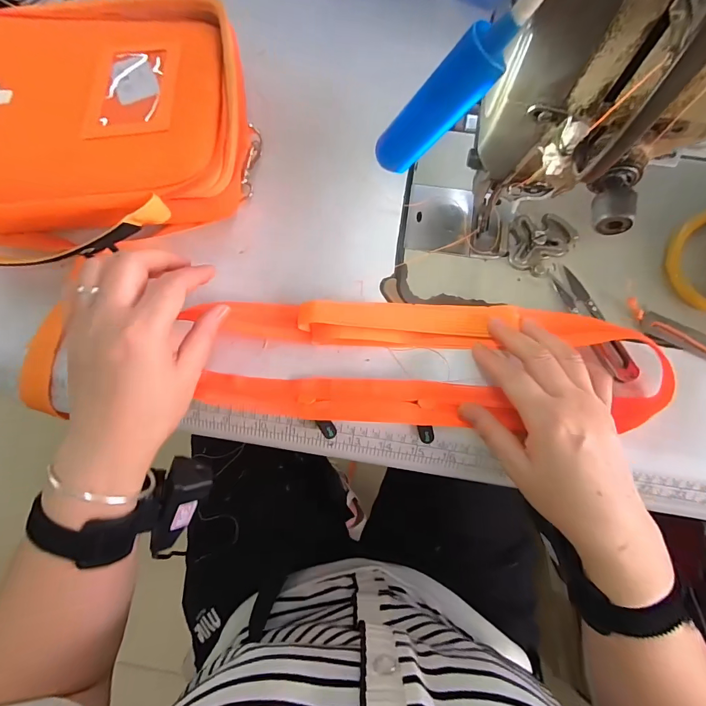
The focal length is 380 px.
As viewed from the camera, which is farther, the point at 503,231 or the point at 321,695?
the point at 503,231

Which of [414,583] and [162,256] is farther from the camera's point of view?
[414,583]

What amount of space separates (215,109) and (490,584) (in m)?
0.53

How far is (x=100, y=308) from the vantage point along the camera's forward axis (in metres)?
0.22

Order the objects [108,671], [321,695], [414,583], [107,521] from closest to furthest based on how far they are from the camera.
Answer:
[321,695] → [107,521] → [108,671] → [414,583]

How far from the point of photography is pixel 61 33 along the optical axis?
0.31 m

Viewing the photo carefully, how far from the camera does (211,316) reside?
263 millimetres

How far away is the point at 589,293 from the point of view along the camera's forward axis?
1.033ft

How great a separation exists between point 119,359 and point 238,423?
116 mm

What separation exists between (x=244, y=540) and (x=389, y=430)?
11.05 inches

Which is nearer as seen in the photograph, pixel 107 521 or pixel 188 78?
pixel 107 521

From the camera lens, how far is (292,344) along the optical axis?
0.31 meters

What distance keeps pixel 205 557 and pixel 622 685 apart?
1.346ft

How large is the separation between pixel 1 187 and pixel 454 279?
1.148 ft

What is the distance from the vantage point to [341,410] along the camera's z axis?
0.28m

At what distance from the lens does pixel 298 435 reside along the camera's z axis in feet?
1.01

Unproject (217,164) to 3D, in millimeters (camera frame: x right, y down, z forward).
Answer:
(-100, -138, 280)

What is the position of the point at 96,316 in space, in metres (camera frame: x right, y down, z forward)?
(-0.145, -0.021, 0.216)

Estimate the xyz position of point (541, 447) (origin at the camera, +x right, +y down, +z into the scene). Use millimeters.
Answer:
(118, 59, 240)

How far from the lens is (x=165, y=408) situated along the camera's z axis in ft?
0.78

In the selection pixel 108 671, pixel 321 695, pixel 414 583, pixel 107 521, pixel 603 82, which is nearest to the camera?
pixel 603 82

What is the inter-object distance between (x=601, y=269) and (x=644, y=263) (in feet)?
0.12

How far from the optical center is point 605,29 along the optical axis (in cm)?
14.2
